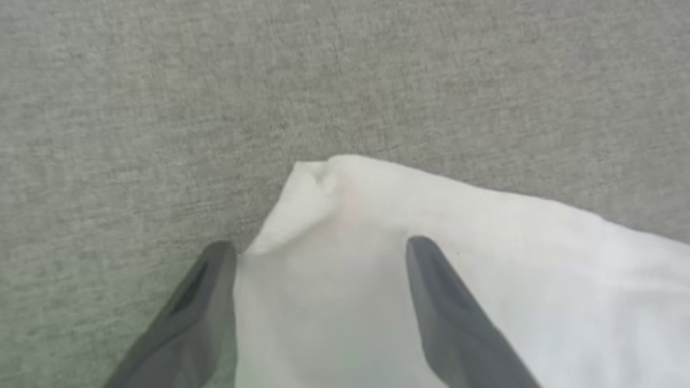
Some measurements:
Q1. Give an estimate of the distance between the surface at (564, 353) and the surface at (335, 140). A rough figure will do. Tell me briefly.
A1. About 89 mm, straight-line.

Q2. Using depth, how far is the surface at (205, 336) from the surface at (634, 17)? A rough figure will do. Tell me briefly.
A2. Approximately 164 mm.

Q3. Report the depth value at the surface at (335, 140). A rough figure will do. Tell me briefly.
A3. Roughly 122 mm.

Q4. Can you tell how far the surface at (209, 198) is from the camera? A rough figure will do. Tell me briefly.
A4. Approximately 115 mm.

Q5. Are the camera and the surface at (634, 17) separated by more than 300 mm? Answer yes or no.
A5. No.

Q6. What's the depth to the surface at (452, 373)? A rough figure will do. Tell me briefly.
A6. Somewhere near 75 mm.

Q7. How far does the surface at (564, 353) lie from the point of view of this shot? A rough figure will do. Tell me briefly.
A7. Depth: 120 mm.

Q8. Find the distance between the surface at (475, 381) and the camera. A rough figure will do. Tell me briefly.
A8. Depth: 68 mm.

